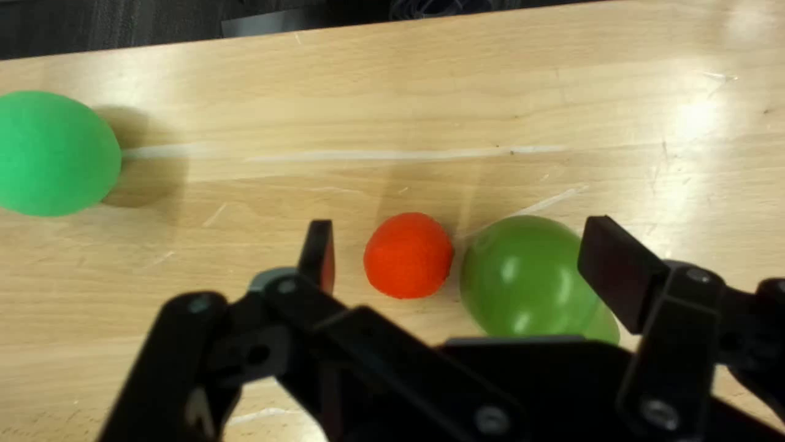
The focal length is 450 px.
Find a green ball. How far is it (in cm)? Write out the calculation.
Pixel: (54, 153)
Edges: (61, 95), (61, 215)
Size in pixels = 215 - 95 = 120 px
True size ≈ 5.7 cm
Depth = focal length · true size / size in pixels = 450 · 5.7 / 120 = 21.4 cm
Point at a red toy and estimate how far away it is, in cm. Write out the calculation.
Pixel: (408, 254)
Edges: (363, 255), (452, 255)
Size in pixels = 452 - 363 = 89 px
True size ≈ 4.4 cm
Depth = focal length · true size / size in pixels = 450 · 4.4 / 89 = 22.2 cm
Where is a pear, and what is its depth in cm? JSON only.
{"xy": [530, 276], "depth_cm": 19.7}
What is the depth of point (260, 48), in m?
0.242
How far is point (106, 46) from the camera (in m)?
1.083
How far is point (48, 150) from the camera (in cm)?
20.0
